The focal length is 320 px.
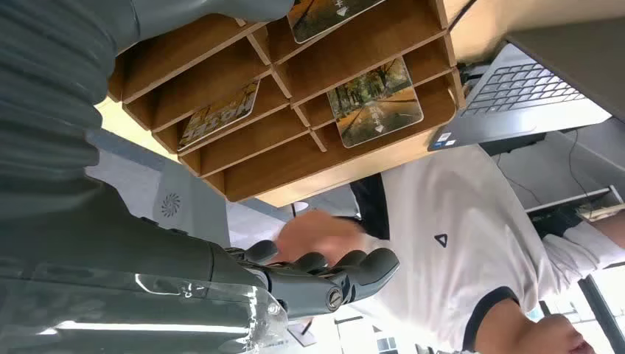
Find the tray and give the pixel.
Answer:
(244,172)

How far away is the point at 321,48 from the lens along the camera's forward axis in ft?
0.62

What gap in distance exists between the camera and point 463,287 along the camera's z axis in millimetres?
584

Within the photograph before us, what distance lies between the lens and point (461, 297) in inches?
22.93

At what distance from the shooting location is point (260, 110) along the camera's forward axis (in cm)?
19.1

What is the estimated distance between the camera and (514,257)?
604 mm
